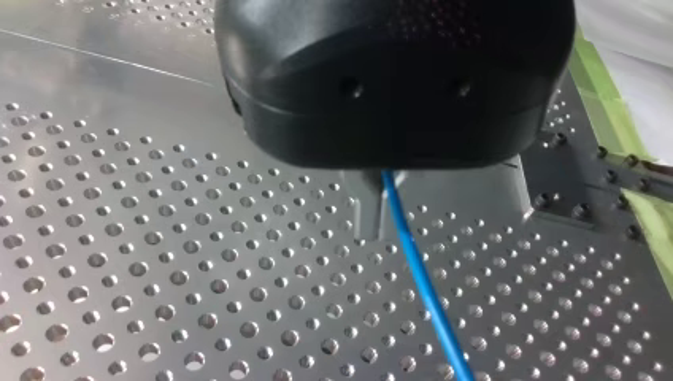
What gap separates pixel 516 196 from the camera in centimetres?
34.9

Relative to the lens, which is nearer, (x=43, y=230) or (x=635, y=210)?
(x=43, y=230)

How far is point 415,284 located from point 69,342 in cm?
17.3

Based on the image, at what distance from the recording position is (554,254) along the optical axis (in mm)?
320

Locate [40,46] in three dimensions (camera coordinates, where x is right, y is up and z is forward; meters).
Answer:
(-0.208, 0.109, 0.332)

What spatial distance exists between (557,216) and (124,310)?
0.918 ft

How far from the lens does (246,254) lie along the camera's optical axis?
10.27 inches

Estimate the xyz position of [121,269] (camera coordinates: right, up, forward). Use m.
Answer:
(-0.109, -0.031, 0.239)

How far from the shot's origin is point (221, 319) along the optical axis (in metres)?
0.233

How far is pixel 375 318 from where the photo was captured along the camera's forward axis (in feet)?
0.837

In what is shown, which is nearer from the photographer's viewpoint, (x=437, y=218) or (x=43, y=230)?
(x=43, y=230)

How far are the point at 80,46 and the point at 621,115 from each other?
1.553 ft

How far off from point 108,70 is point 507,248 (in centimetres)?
29.3

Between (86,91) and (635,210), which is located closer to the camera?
(86,91)

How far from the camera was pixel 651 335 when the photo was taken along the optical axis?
29.2 centimetres

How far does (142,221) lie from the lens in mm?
263

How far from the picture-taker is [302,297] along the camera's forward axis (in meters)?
0.252
